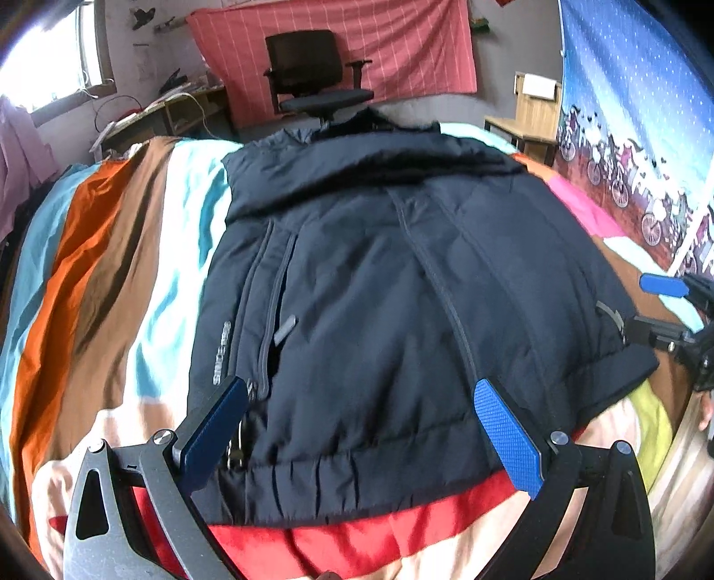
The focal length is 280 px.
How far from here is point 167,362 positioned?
0.754 ft

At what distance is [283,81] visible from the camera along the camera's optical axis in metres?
1.210

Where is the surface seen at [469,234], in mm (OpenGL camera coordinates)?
(114, 67, -260)

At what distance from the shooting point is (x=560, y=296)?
19.3cm

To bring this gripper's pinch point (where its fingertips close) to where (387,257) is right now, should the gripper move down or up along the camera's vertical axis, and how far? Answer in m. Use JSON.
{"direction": "up", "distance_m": 0.072}

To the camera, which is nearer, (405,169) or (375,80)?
(405,169)

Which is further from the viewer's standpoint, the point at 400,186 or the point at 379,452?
the point at 400,186

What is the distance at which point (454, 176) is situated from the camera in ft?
1.142

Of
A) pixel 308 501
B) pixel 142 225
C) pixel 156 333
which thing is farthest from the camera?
pixel 142 225

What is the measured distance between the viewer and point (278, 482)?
0.450ft

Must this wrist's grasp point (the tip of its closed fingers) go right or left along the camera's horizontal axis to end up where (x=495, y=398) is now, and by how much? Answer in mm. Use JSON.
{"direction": "right", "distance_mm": 51}

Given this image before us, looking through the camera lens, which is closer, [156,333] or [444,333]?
[444,333]

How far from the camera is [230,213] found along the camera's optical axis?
0.349 meters

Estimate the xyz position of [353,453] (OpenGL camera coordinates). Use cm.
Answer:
(-0.3, -9.2, -14.3)

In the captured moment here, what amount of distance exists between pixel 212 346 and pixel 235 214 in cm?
21.7

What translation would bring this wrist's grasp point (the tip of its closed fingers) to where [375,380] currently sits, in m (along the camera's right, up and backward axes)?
(0.011, -0.016, -0.034)

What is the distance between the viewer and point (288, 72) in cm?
117.8

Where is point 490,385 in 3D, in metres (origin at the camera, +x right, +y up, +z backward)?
(0.052, -0.034, -0.095)

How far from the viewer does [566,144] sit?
2.526ft

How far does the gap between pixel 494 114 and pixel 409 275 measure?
241.2cm

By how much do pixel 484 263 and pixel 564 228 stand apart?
6.51 inches

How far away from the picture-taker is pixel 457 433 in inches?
5.82

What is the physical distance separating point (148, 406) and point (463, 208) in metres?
0.403

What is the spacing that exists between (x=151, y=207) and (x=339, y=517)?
57.4 centimetres

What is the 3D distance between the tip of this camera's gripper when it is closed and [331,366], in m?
0.046

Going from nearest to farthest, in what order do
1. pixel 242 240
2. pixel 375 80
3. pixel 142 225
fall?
pixel 242 240, pixel 142 225, pixel 375 80

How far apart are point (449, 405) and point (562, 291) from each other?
152 mm
